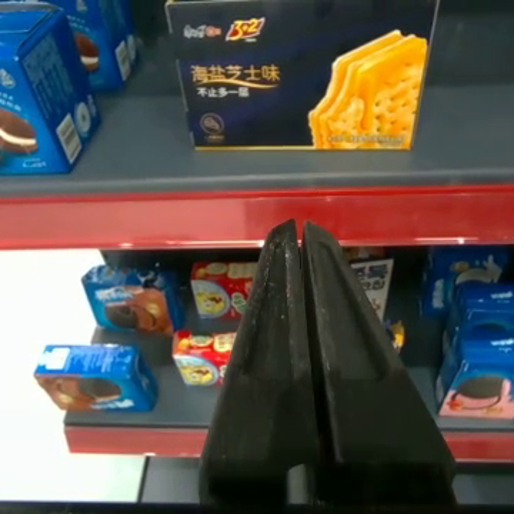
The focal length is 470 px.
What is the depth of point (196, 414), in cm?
61.5
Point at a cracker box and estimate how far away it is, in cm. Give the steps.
Position in the image: (303, 69)
Opposite edges: (180, 74), (423, 74)
Size in the image = 423 - 180 = 243 px
Physical size ≈ 12.0 cm
Depth = focal length * physical size / size in the image = 470 * 12.0 / 243 = 23.2 cm
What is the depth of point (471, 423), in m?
0.61
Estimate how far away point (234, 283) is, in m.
0.65
